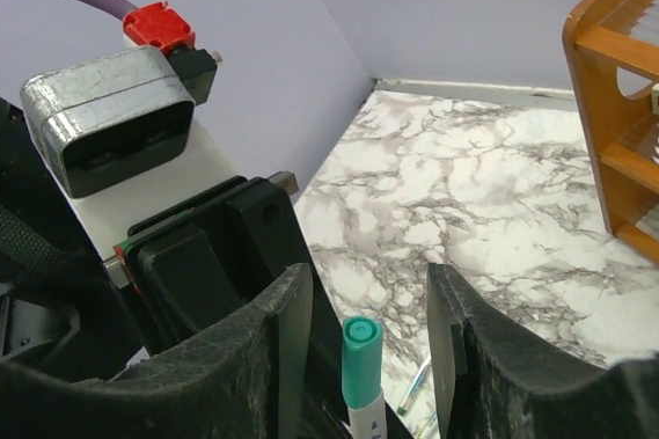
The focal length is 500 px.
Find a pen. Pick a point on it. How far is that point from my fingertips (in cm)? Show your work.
Where the fingertips would meet: pixel (370, 272), depth ≈ 14.9 cm
Pen: pixel (360, 329), depth ≈ 14.8 cm
Forward = object depth − fingertip depth = 14.8 − 14.9 = -0.1 cm
Right of the fingertips ≈ -0.3 cm
Down from the fingertips ≈ 1.7 cm
Distance = √(forward² + right² + down²) = √((-0.1)² + (-0.3)² + 1.7²) = 1.7 cm
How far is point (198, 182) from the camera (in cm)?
19.0
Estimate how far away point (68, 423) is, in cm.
4.1
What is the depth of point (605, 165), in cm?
47.6
